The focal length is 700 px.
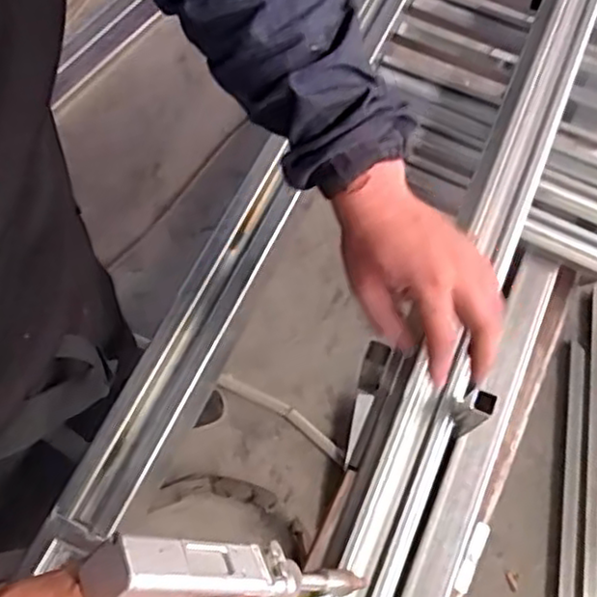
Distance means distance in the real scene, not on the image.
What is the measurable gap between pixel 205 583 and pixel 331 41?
36.3cm

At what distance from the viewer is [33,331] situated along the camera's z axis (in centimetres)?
39.4

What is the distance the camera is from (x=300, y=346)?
4.850ft

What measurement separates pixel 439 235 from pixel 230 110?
1.123 meters

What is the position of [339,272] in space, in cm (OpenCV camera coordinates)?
(8.6, -5.5, 147.3)

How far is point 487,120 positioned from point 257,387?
86.4cm

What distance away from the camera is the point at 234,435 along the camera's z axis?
137.5 centimetres

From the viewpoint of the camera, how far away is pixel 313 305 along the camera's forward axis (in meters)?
1.487

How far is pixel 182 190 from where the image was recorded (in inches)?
60.14

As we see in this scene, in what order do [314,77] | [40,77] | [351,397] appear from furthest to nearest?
1. [351,397]
2. [314,77]
3. [40,77]

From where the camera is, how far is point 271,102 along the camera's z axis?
1.658 feet

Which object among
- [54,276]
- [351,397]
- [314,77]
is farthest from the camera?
[351,397]

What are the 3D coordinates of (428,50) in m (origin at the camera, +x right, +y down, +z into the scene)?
(0.154, -0.295, 0.835)

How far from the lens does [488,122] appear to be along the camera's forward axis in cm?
78.1

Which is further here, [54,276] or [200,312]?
[200,312]

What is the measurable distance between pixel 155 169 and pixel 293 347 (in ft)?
1.633

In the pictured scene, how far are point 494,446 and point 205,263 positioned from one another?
0.338 meters

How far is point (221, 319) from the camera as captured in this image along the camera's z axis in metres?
0.677

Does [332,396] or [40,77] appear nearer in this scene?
[40,77]

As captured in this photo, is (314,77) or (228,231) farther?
(228,231)

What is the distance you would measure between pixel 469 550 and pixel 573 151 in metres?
0.436

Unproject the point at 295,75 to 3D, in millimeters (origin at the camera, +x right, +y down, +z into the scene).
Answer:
(-2, -154, 483)

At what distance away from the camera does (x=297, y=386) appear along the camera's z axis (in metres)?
1.393
